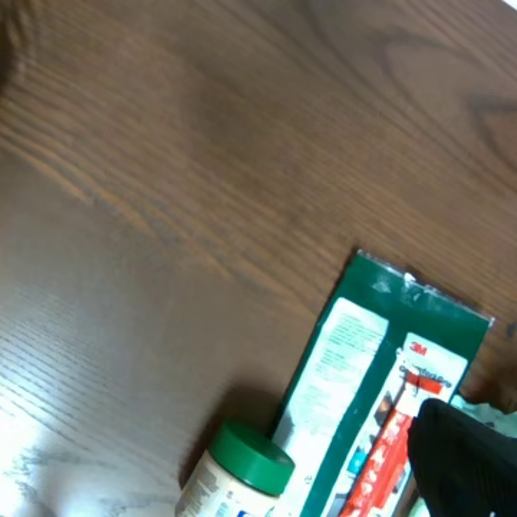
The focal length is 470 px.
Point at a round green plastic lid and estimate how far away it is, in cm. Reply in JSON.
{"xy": [244, 453], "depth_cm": 34.1}
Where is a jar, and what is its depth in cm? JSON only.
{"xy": [239, 481], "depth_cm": 33.8}
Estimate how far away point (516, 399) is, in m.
0.44
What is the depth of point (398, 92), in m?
0.42
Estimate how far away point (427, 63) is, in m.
0.43
